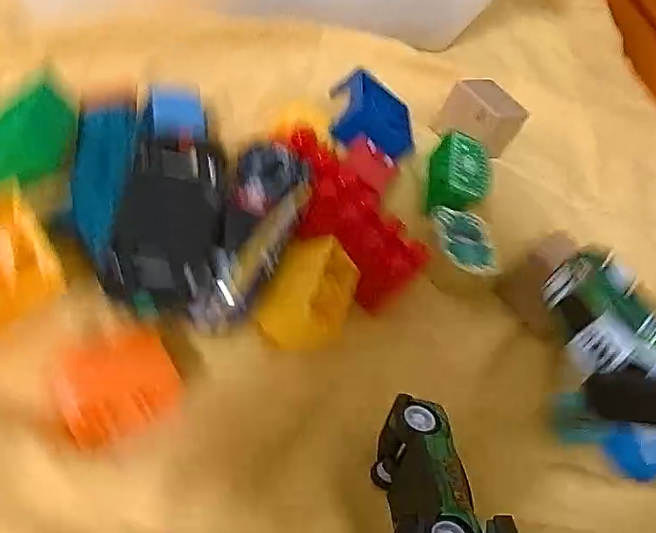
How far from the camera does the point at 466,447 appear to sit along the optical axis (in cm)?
19.8

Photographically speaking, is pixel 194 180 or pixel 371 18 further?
pixel 371 18

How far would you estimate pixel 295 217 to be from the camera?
20.1 centimetres

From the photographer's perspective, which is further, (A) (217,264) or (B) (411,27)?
(B) (411,27)

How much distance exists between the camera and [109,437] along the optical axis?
156 mm

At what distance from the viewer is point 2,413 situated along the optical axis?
144 millimetres

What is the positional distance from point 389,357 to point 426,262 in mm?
35

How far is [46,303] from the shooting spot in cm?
16.1

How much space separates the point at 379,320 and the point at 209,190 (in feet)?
0.239

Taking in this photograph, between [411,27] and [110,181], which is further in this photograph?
[411,27]

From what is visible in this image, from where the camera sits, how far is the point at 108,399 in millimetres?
154

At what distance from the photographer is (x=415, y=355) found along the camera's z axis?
21.4 cm

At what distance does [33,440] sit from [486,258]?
0.548ft

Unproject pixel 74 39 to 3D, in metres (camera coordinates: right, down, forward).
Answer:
(-0.097, -0.087, 0.223)

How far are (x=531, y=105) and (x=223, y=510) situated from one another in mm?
268

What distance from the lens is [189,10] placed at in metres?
0.262

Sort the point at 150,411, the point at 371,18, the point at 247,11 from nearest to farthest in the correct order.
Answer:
the point at 150,411 < the point at 247,11 < the point at 371,18

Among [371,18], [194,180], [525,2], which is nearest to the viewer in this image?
[194,180]

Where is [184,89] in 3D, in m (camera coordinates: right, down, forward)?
(-0.051, -0.062, 0.220)

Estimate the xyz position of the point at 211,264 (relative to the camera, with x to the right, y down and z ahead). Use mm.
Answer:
(-32, -1, 177)

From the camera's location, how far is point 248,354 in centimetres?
19.0

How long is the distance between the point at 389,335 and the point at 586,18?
14.30 inches

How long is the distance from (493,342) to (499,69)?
196mm
